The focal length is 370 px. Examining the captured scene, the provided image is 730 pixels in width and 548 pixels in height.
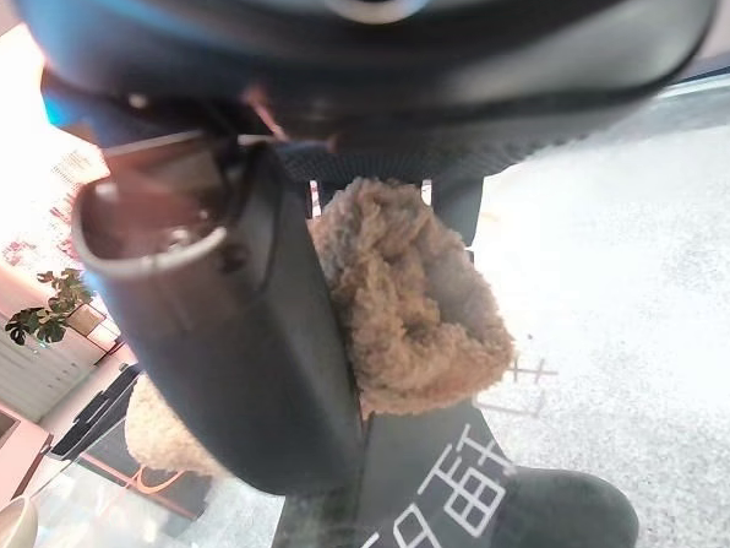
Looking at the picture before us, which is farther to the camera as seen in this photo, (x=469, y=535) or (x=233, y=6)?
(x=469, y=535)

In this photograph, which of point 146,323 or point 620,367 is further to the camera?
point 620,367

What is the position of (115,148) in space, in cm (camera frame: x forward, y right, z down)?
(5.2, -3.5, -1.7)

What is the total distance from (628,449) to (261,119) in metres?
0.485

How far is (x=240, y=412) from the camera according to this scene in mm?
63

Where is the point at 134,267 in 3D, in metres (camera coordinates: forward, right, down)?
(0.044, -0.028, -0.001)

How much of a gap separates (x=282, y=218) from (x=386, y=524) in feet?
0.431

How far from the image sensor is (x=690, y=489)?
0.331m

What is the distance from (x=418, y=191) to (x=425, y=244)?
0.043 ft

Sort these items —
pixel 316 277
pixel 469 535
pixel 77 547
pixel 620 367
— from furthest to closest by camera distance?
pixel 620 367, pixel 77 547, pixel 469 535, pixel 316 277

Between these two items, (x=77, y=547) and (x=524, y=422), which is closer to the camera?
(x=77, y=547)

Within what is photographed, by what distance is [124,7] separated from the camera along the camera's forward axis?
0.135 ft

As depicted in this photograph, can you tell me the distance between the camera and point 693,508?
0.320 m

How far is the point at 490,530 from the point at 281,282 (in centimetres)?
15.4

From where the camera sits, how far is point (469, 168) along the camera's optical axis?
8.0 cm

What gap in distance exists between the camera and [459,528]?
0.146m

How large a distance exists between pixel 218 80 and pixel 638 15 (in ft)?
0.169

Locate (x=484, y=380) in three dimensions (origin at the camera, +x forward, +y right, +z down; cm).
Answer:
(8.9, 2.9, 2.6)

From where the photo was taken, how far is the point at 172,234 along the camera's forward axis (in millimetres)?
47

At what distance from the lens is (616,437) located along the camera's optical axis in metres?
0.398

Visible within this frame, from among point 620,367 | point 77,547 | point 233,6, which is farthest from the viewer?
point 620,367

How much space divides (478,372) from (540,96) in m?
0.060

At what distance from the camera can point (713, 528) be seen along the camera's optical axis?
30.2 centimetres
